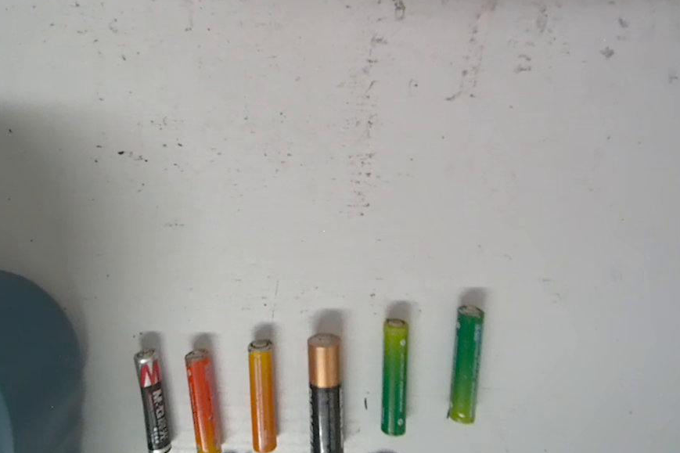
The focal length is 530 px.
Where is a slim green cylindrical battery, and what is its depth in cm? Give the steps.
Location: (395, 331)
Edge pixels: (393, 435), (396, 319)
Apparent size = sqrt((396 - 393)^2 + (435 - 319)^2) = 116 px
Actual size ≈ 4.5 cm
Depth = focal length * actual size / apparent size = 530 * 4.5 / 116 = 20.6 cm
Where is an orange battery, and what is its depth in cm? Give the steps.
Location: (259, 354)
Edge pixels: (260, 339), (265, 452)
Apparent size = sqrt((265 - 260)^2 + (452 - 339)^2) = 113 px
Actual size ≈ 4.5 cm
Depth = focal length * actual size / apparent size = 530 * 4.5 / 113 = 21.1 cm
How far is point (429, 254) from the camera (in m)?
0.215
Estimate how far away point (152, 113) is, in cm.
22.4
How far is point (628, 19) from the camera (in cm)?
19.9
